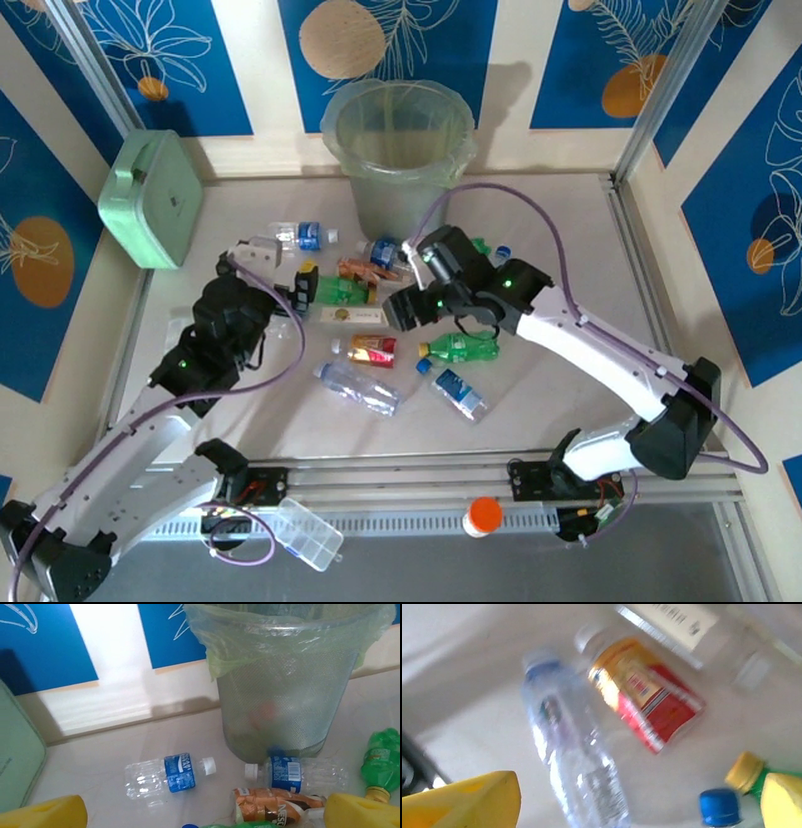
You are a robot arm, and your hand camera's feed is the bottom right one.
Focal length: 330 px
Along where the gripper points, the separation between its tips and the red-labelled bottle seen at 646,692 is 0.154 m.
